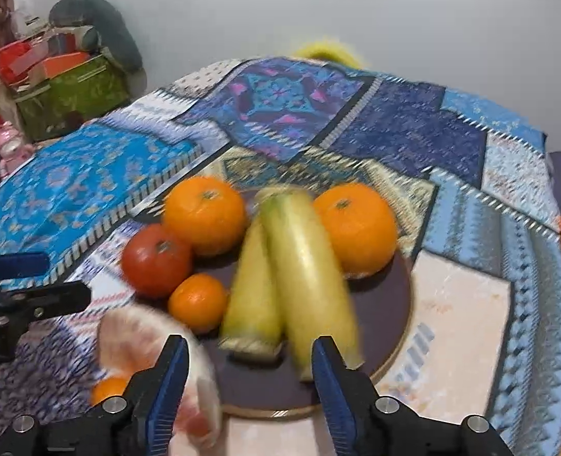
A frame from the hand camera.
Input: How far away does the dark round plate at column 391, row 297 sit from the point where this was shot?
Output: 20.0 cm
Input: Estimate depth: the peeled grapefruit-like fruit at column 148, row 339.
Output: 14.6 cm
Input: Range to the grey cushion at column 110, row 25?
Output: 109.7 cm
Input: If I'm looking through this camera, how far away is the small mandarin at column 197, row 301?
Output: 18.0 cm
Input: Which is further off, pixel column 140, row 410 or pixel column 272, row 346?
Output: Pixel column 272, row 346
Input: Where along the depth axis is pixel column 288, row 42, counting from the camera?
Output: 114.3 cm
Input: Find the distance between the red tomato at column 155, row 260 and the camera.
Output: 18.1 cm
